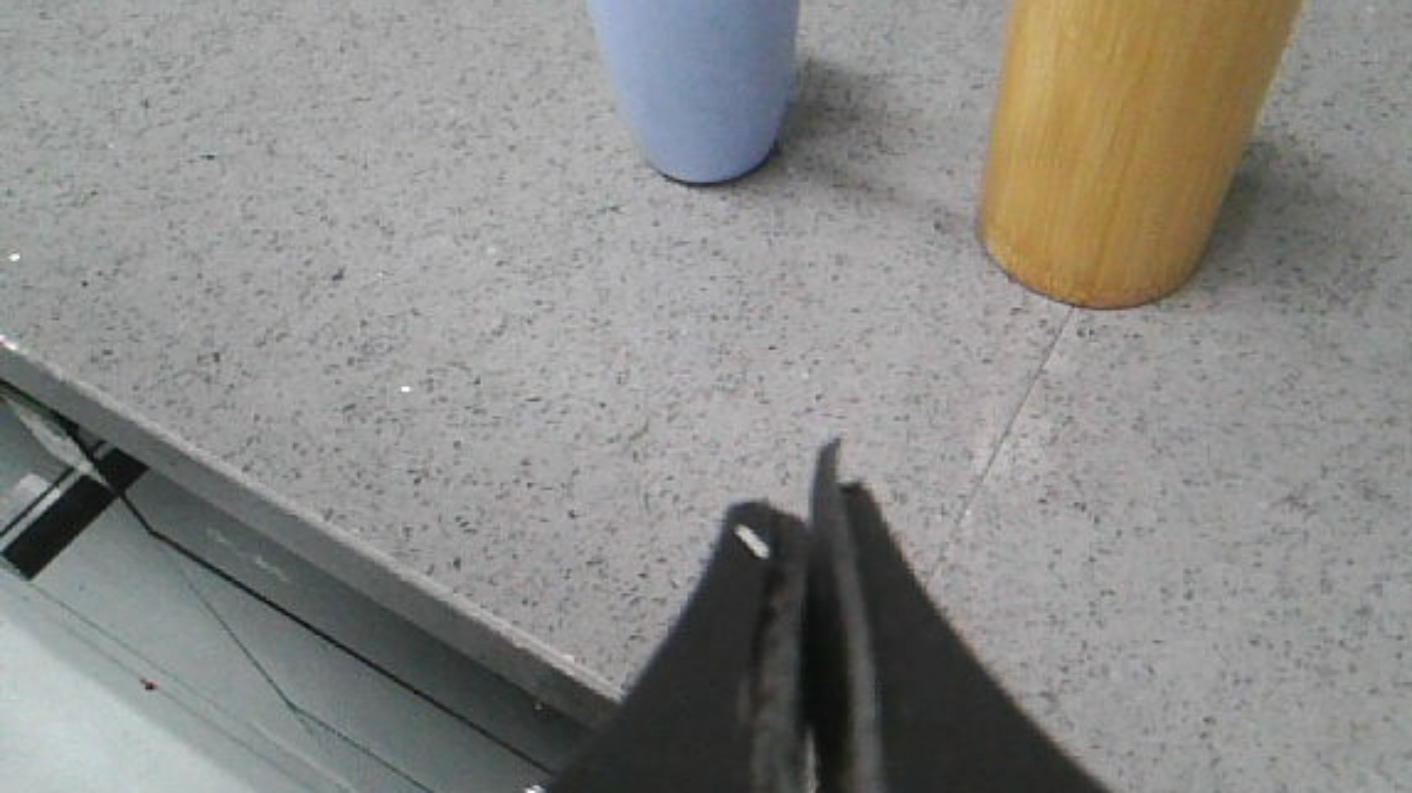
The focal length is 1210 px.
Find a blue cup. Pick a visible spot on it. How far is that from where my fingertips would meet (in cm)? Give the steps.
Where the fingertips would meet: at (812, 590), depth: about 11.7 cm
Blue cup: at (698, 28), depth: about 38.4 cm
Ahead = object depth - fingertip depth = 38.4 - 11.7 = 26.7 cm
Right of the fingertips: about -2.9 cm
Down from the fingertips: about -10.4 cm
Distance = sqrt(ahead^2 + right^2 + down^2) = sqrt(26.7^2 + (-2.9)^2 + (-10.4)^2) = 28.8 cm
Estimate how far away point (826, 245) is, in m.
0.43
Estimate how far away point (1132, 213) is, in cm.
37.7
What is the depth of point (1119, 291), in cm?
40.4
